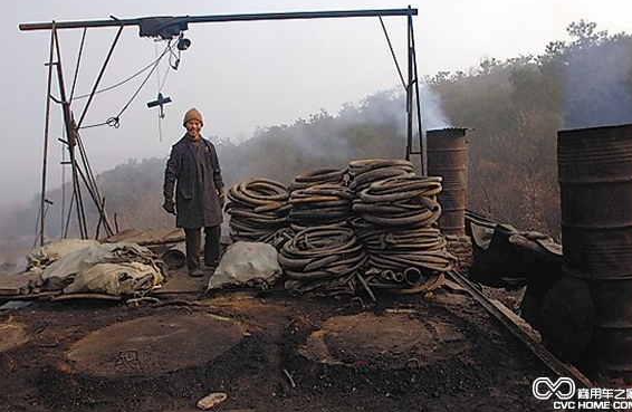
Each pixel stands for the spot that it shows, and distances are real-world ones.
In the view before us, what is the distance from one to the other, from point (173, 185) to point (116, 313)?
5.90 feet

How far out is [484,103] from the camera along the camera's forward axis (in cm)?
2253

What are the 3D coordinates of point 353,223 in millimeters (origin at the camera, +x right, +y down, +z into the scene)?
(370, 176, 5540)

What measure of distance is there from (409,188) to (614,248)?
1972 mm

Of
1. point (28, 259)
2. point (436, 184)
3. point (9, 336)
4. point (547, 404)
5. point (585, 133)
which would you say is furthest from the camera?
point (28, 259)

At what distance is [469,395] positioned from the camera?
3108 mm

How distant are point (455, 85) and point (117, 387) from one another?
27799mm

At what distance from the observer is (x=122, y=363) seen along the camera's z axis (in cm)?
364

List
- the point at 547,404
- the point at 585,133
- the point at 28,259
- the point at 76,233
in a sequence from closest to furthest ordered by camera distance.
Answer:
the point at 547,404 < the point at 585,133 < the point at 28,259 < the point at 76,233

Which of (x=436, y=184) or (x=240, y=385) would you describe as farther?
(x=436, y=184)

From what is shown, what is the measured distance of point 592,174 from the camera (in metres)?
3.71

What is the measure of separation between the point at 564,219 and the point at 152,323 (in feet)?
10.7

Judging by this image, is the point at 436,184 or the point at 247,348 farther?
the point at 436,184

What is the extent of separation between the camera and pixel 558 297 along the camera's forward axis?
12.8 feet

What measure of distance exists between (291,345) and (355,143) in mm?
20257

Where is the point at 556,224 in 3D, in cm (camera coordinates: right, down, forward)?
(578, 46, 1346)

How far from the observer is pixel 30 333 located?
449cm

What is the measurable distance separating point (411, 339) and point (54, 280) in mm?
3722

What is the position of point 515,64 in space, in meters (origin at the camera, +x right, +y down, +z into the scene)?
(10.57, -7.52, 29.67)

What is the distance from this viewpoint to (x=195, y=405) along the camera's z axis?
3.06m

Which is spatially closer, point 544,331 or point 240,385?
point 240,385

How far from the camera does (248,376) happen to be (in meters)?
3.43

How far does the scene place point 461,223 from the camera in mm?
8650
